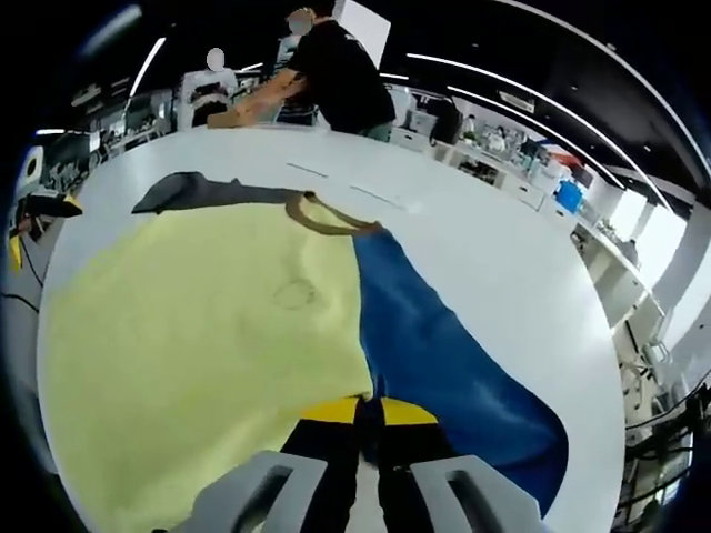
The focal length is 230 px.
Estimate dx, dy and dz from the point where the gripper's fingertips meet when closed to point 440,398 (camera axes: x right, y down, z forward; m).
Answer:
(0.038, 0.017, 0.010)

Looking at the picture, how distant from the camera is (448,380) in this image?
0.496 ft

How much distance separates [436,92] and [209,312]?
6.438 metres

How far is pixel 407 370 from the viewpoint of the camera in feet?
0.496

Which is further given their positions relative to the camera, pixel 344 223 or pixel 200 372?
pixel 344 223

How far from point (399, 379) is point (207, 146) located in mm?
873

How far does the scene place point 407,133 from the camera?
183.6 centimetres

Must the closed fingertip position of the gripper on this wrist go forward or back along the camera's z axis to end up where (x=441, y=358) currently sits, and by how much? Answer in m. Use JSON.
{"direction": "forward", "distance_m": 0.038}

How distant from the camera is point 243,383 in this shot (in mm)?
119

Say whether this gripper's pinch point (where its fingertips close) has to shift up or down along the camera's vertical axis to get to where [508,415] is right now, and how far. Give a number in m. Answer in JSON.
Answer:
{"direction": "down", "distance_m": 0.034}

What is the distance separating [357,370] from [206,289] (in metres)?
0.140

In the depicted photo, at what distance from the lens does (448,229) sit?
13.36 inches

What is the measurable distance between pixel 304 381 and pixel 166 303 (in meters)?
0.138

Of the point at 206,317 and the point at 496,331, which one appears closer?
the point at 206,317

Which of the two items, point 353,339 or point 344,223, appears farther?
point 344,223

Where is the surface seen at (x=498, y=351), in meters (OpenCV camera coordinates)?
(0.121, 0.058, 0.185)

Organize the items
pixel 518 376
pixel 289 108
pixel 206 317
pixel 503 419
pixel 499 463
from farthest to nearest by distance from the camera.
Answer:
pixel 289 108 > pixel 518 376 > pixel 206 317 > pixel 503 419 > pixel 499 463

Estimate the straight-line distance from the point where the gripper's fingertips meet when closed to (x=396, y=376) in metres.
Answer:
0.020

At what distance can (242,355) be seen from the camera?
0.133m

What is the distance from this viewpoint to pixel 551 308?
0.843ft

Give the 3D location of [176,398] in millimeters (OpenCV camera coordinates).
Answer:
(-117, 68, 99)

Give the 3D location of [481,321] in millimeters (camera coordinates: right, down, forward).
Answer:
(114, 33, 209)

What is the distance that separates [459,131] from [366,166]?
6.318 ft

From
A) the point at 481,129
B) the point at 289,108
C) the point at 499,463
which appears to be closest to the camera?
the point at 499,463

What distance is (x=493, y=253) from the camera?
32.0 centimetres

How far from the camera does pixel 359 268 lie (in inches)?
8.59

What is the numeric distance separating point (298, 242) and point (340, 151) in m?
0.497
